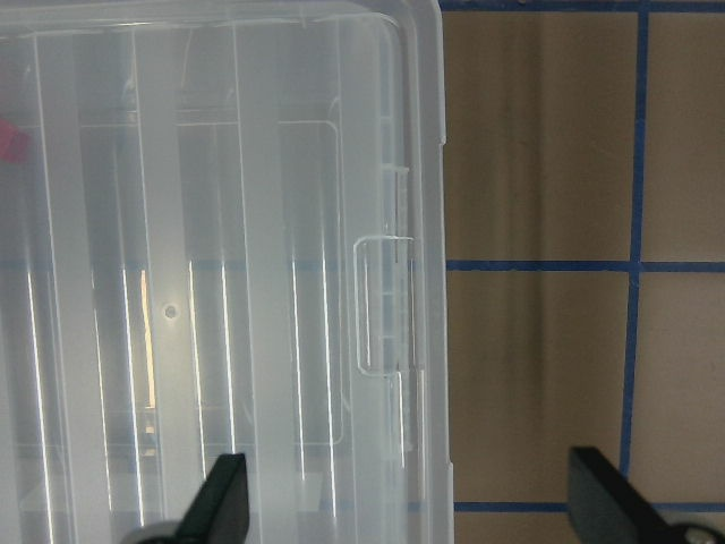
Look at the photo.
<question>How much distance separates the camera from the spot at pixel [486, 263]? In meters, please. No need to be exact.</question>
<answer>The spot at pixel [486, 263] appears at a camera distance of 0.50 meters.</answer>
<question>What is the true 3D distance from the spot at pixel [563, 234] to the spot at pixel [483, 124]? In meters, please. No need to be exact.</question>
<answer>The spot at pixel [563, 234] and the spot at pixel [483, 124] sit about 0.13 meters from each other.</answer>
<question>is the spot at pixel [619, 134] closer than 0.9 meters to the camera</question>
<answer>Yes.</answer>
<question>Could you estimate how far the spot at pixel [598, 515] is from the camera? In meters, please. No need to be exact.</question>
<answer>The z-distance from the camera to the spot at pixel [598, 515] is 0.13 meters.</answer>
